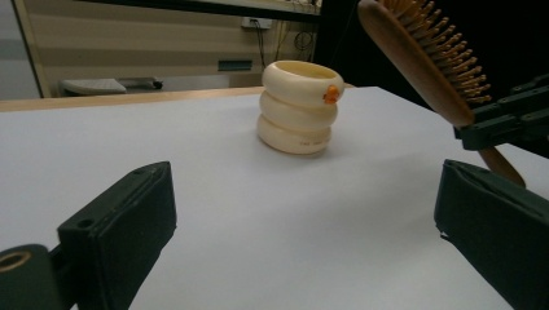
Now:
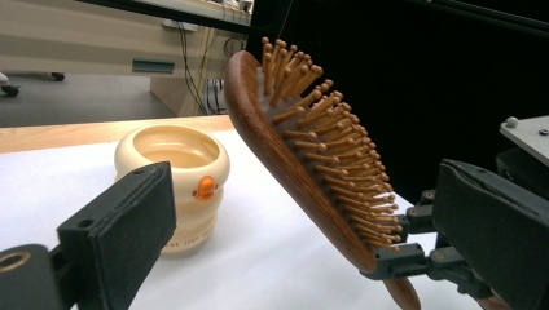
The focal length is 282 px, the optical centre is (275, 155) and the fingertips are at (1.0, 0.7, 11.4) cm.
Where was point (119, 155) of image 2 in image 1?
[268, 72]
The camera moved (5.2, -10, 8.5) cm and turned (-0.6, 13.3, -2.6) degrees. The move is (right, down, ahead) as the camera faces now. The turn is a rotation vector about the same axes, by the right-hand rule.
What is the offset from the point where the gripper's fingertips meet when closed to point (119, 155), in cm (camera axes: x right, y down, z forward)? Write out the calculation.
Same point in image 1: (268, 72)
Lens distortion: small
Corrected for the turn = (268, 72) rotated by (0.6, -13.3, 2.6) degrees = (205, 64)
Disparity in y = 64 − 155 = -91 px
Pixels from centre = 64 − 155 = -91 px
Depth = (focal length × move down − pixels from centre × move ahead) ÷ disparity = (282 × (-10) − (-91) × 8.5) ÷ (-91) = (-2820 − (-773.5)) ÷ (-91) = -2046.5 ÷ (-91) = 22.5 cm
Right of the camera = (x − centre x) × depth ÷ focal length = (119 − 275) × 22.5 ÷ 282 = -12.4 cm
Down from the camera = (y − centre y) × depth ÷ focal length = (155 − 155) × 22.5 ÷ 282 = 0.0 cm
From the fingertips = (right, down, depth) − fingertips = (-12.4, 0.0, 22.5) − (1.0, 0.7, 11.4) = (-13.4, -0.7, 11.1) cm
Between the fingers? no
